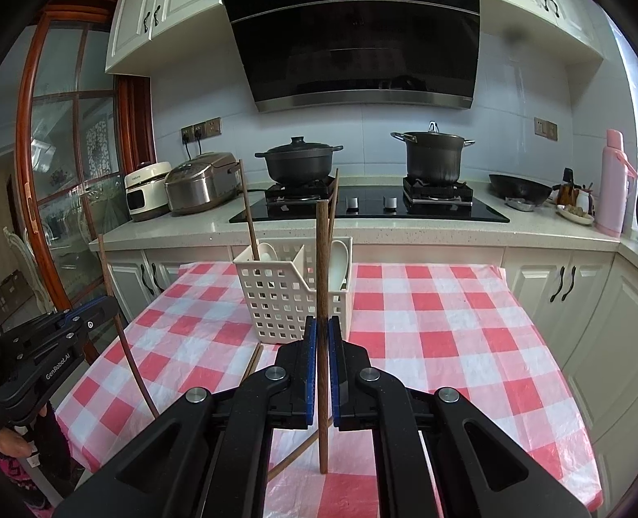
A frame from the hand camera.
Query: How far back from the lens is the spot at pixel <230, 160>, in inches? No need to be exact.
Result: 38
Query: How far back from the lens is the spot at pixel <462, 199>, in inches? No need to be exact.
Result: 27
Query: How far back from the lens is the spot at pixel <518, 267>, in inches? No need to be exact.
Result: 22
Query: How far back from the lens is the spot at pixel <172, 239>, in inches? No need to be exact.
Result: 26
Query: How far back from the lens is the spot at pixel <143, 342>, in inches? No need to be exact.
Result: 15
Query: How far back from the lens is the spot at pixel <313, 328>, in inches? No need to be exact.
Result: 4
